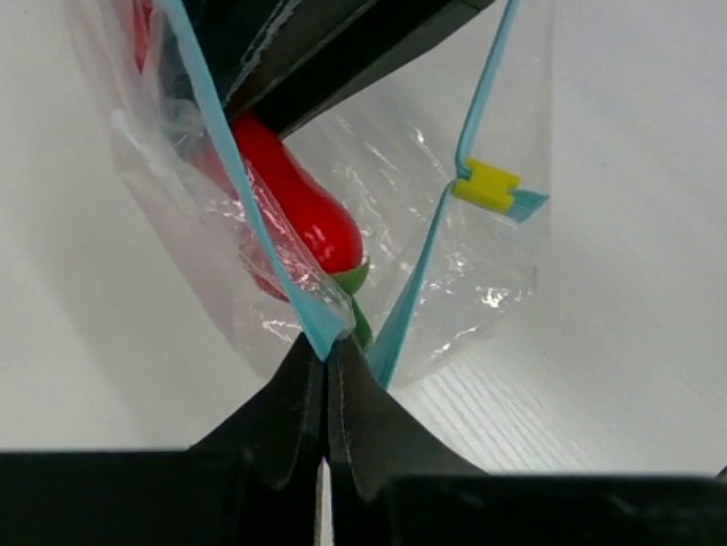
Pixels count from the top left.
- pixel (451, 303) z distance from camera: 268 mm
- distant one of pixel (635, 120), pixel (385, 54): Pixel (635, 120)
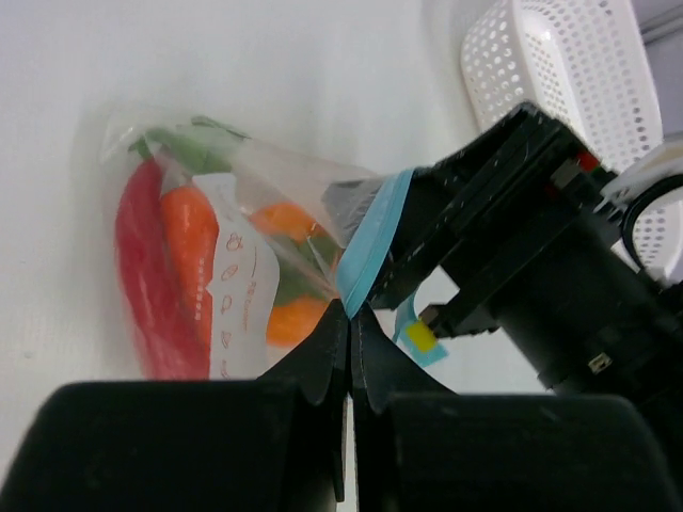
- pixel (112, 469) z distance from camera: 30 mm
- distant one of pixel (66, 210), pixel (622, 276): Pixel (66, 210)
